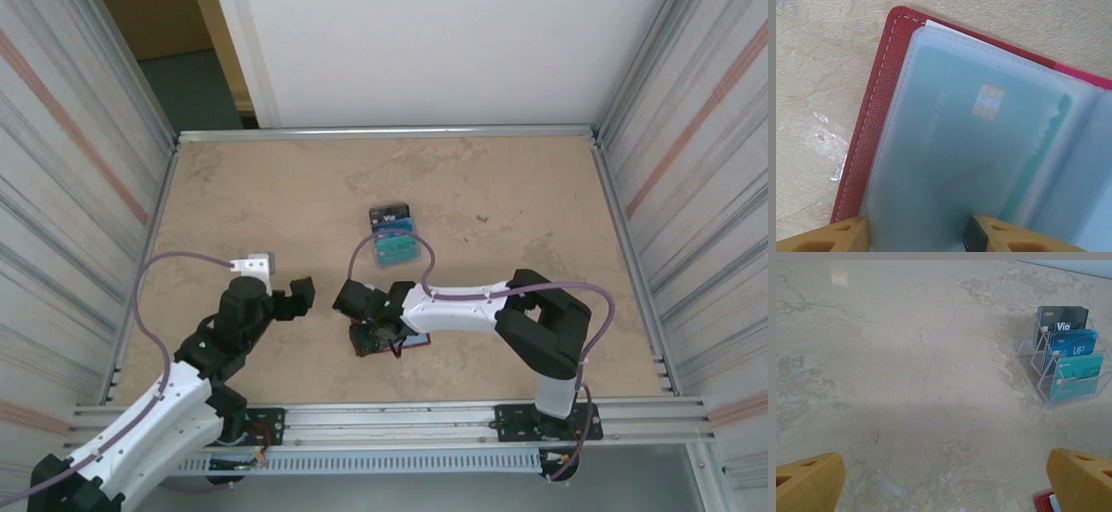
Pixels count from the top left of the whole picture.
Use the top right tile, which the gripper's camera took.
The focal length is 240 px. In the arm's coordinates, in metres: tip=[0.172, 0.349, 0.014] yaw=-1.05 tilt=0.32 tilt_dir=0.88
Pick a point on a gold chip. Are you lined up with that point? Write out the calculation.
Gold chip: pixel (988, 101)
Where the gripper would land: (921, 226)
Gap right in the picture ≈ 0.023 m
Gap up in the picture ≈ 0.049 m
Picture right, in the arm's axes = (cos(yaw), sin(yaw)) = (cos(-1.05), sin(-1.05)) = (0.498, -0.867)
Picture up, in the arm's axes = (-sin(yaw), cos(yaw)) = (0.867, 0.498)
Move = gap right × picture right + gap up × picture up = 0.023 × (0.498, -0.867) + 0.049 × (0.867, 0.498) = (0.054, 0.004) m
New position = tip + move = (0.172, 0.349) + (0.054, 0.004) = (0.226, 0.353) m
Distance to move = √(0.054² + 0.004²) = 0.054 m
Lined up (within 0.02 m)? 0.054 ≥ 0.02, so no
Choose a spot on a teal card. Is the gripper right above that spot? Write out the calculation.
Teal card: pixel (968, 137)
Where the gripper would land: (921, 226)
Gap right in the picture ≈ 0.017 m
Gap up in the picture ≈ 0.038 m
Picture right, in the arm's axes = (cos(yaw), sin(yaw)) = (cos(-1.05), sin(-1.05)) = (0.498, -0.867)
Picture up, in the arm's axes = (-sin(yaw), cos(yaw)) = (0.867, 0.498)
Move = gap right × picture right + gap up × picture up = 0.017 × (0.498, -0.867) + 0.038 × (0.867, 0.498) = (0.041, 0.004) m
New position = tip + move = (0.172, 0.349) + (0.041, 0.004) = (0.213, 0.353) m
Distance to move = √(0.041² + 0.004²) = 0.041 m
Lined up (within 0.02 m)? 0.041 ≥ 0.02, so no
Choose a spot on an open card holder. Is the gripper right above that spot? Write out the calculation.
Open card holder: pixel (864, 143)
Where the gripper would land: (921, 226)
Gap right in the picture ≈ -0.022 m
Gap up in the picture ≈ 0.034 m
Picture right, in the arm's axes = (cos(yaw), sin(yaw)) = (cos(-1.05), sin(-1.05)) = (0.498, -0.867)
Picture up, in the arm's axes = (-sin(yaw), cos(yaw)) = (0.867, 0.498)
Move = gap right × picture right + gap up × picture up = -0.022 × (0.498, -0.867) + 0.034 × (0.867, 0.498) = (0.019, 0.036) m
New position = tip + move = (0.172, 0.349) + (0.019, 0.036) = (0.191, 0.385) m
Distance to move = √(0.019² + 0.036²) = 0.041 m
Lined up (within 0.02 m)? 0.041 ≥ 0.02, so no
